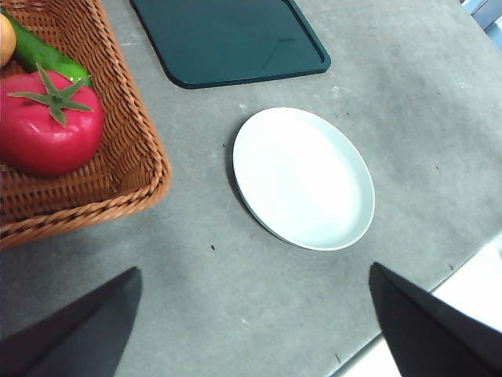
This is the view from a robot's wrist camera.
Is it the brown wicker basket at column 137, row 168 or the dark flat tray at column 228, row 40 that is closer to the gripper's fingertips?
brown wicker basket
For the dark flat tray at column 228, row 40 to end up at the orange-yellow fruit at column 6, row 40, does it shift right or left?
left
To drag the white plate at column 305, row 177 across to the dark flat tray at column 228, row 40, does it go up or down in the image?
up
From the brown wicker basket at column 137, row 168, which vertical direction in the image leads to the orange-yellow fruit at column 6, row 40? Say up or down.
up
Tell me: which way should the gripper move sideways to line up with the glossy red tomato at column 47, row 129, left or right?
left
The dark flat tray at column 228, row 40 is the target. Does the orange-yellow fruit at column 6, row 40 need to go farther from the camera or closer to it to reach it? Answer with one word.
farther
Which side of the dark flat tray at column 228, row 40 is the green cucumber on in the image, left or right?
left
